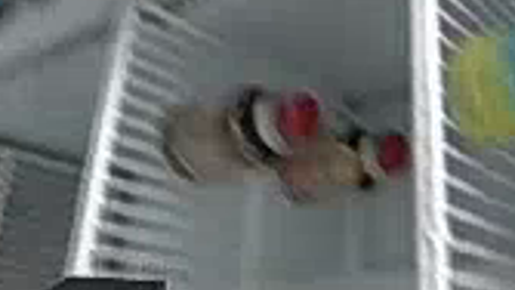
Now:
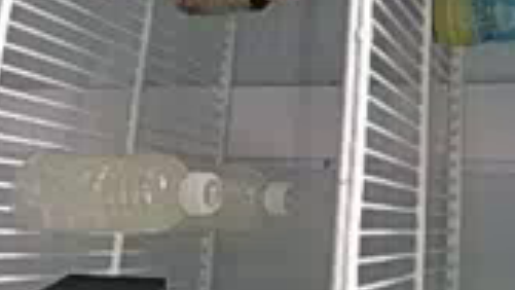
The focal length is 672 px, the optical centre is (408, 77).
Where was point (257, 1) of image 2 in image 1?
[365, 180]
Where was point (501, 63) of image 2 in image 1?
out of view
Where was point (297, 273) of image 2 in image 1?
out of view
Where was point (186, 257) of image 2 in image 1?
out of view
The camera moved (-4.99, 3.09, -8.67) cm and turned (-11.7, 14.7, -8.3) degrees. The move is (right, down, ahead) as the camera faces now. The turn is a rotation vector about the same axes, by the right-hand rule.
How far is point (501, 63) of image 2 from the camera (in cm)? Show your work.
In image 1: out of view, so can't triangulate
Depth by eye ~ 74.7 cm
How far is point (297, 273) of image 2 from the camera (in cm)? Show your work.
In image 1: out of view, so can't triangulate
Depth by eye ~ 74.5 cm
